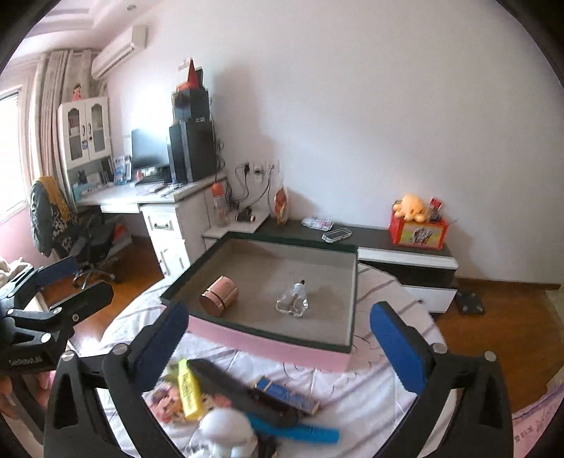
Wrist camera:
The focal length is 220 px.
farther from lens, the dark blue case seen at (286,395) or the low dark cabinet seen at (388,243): The low dark cabinet
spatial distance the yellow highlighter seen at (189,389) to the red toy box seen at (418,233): 1.20 m
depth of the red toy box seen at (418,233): 0.99 m
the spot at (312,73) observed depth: 0.95 m
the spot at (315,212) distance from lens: 1.34 m
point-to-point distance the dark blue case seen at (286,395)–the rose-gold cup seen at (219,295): 0.17 m
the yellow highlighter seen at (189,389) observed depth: 0.18 m
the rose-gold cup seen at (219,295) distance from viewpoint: 0.31 m
